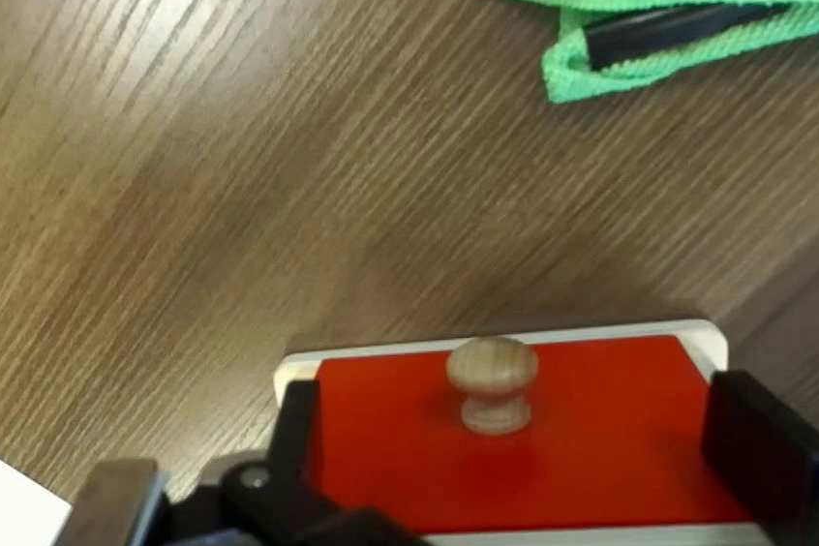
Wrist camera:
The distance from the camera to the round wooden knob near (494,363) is 190 millimetres.
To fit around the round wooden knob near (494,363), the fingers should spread 20 millimetres.
